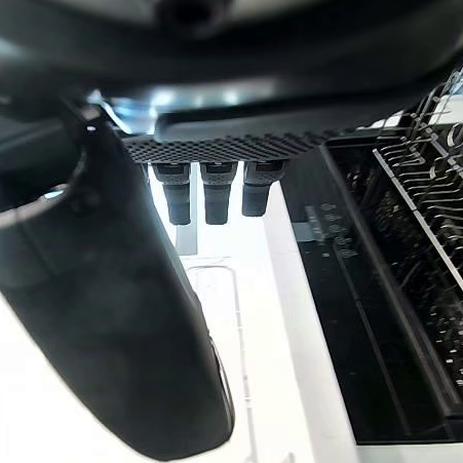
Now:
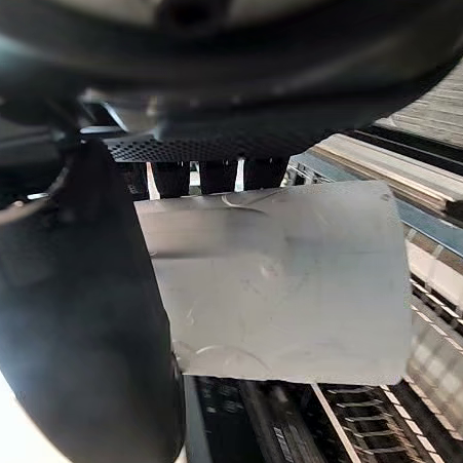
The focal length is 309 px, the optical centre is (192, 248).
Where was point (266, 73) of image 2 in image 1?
on the gripper
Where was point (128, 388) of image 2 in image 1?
on the gripper
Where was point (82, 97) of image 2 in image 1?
on the gripper
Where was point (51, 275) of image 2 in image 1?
on the gripper
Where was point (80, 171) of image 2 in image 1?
on the gripper
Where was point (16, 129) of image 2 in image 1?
on the gripper
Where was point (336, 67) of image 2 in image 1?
on the gripper
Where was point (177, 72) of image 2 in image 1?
on the gripper
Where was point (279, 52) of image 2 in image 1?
on the gripper
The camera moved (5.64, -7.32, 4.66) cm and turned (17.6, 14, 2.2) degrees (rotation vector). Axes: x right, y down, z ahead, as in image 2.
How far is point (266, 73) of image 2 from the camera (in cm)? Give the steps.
Same point in image 1: it moves with the camera, so can't triangulate
Depth by eye ~ 4.6 cm
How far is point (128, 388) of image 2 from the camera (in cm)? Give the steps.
Same point in image 1: it moves with the camera, so can't triangulate
Depth by eye ~ 6.2 cm
